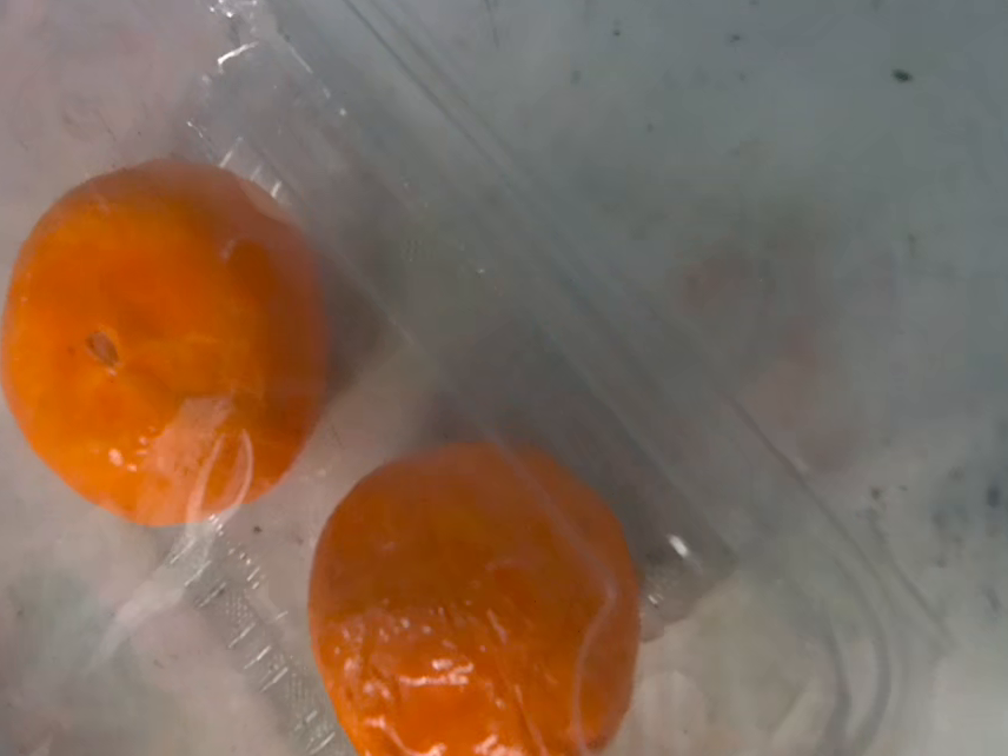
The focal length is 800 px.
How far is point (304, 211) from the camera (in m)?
0.18
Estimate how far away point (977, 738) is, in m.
0.14
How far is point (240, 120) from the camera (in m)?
0.18
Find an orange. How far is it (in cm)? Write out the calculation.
Position in the image: (160, 330)
Edges: (1, 342), (326, 342)
Apparent size = 326 − 1 = 325 px
Physical size ≈ 5.9 cm
Distance = focal length × physical size / apparent size = 800 × 5.9 / 325 = 14.5 cm
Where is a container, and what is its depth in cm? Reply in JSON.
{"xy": [121, 6], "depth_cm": 19.0}
